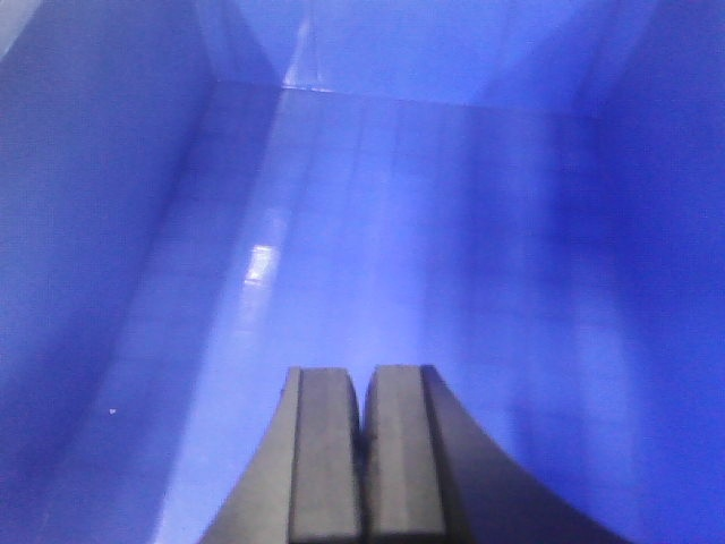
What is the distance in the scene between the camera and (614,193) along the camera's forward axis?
15.72 inches

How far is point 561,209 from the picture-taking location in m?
0.41

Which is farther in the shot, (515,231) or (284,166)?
(284,166)

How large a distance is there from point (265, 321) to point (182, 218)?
0.10 metres

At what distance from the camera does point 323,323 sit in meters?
0.35

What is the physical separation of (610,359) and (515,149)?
0.18 meters

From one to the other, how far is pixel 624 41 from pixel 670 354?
219 millimetres

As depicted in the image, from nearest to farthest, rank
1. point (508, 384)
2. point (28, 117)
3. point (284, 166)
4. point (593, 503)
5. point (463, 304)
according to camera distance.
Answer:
point (28, 117) < point (593, 503) < point (508, 384) < point (463, 304) < point (284, 166)

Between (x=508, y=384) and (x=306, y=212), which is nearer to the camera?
(x=508, y=384)

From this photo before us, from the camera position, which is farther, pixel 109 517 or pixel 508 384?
pixel 508 384

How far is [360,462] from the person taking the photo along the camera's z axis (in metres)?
0.09

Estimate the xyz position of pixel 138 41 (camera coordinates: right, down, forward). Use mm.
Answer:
(-132, -126, 334)

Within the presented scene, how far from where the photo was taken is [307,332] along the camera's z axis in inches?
13.78

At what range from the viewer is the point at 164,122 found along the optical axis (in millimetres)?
380

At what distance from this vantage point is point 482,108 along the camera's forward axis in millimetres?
454

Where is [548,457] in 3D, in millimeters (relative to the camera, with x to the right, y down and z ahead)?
(103, 113, 313)

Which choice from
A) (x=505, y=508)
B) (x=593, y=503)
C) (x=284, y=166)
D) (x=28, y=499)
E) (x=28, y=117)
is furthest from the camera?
(x=284, y=166)

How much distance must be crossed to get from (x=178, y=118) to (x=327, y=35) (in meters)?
0.12

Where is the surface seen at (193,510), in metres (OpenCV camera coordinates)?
(-0.088, 0.133, 0.292)

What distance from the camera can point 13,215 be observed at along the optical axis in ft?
0.80

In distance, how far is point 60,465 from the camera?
0.30 meters

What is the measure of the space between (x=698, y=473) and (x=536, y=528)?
25.3cm

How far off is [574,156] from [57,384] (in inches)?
14.98
